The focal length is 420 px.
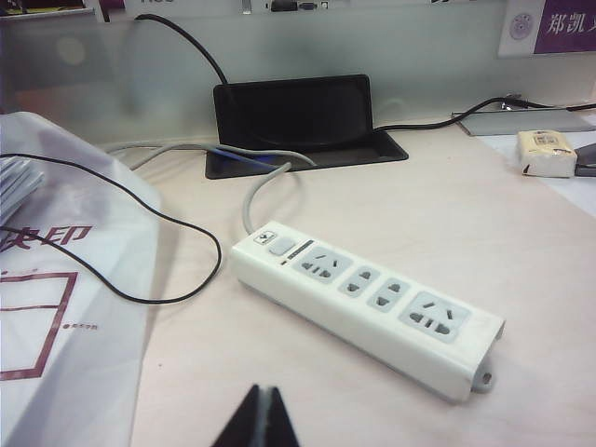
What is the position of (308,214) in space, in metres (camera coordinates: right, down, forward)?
(0.003, -0.010, 0.440)

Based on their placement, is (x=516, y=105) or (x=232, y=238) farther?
(x=516, y=105)

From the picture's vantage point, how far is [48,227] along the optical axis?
1.228 ft

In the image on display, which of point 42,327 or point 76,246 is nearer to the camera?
point 42,327

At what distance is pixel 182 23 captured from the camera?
1.827 feet

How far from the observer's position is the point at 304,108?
23.85 inches

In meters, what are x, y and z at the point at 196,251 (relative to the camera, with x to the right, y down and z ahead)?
(-0.101, 0.025, 0.389)

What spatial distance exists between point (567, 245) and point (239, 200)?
0.323 metres

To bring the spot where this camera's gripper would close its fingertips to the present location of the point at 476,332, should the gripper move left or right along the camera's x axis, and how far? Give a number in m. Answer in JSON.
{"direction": "right", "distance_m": 0.109}

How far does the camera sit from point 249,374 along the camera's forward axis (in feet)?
0.893

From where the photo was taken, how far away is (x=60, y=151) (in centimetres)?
44.3

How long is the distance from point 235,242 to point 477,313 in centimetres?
22.5

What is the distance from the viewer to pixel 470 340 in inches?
9.61

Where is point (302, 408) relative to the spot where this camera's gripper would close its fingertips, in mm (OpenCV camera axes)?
(7, 71, 156)

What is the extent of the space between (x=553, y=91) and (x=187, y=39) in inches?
22.82

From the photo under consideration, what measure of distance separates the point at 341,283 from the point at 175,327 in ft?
0.413

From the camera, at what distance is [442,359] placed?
0.237 m

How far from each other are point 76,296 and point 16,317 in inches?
1.49

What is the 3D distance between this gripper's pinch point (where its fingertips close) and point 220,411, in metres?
0.177

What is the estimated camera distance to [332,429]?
23.9cm

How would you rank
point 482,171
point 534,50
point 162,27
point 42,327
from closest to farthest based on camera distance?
point 42,327 → point 482,171 → point 162,27 → point 534,50

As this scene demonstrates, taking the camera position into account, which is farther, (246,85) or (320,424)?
(246,85)

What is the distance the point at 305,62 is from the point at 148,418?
510 mm

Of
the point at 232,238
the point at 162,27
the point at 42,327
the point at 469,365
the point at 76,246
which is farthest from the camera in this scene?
the point at 162,27

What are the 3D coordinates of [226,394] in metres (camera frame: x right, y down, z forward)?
(-0.049, 0.104, 0.260)

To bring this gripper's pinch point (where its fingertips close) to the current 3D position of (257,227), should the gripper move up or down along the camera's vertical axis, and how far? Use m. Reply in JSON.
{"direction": "up", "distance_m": 0.035}

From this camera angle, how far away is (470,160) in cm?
53.7
